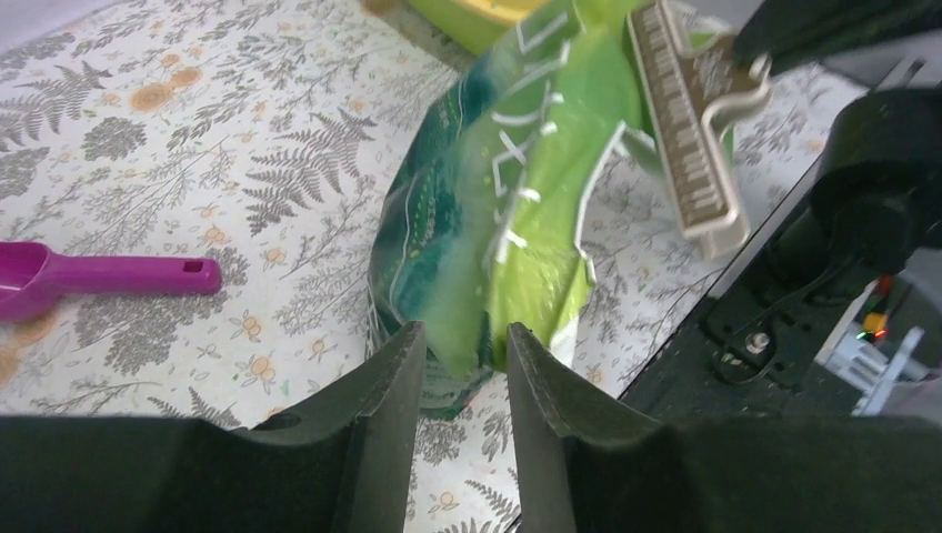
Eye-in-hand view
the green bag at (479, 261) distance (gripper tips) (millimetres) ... 39
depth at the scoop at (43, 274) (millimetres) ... 331
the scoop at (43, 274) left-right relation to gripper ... left
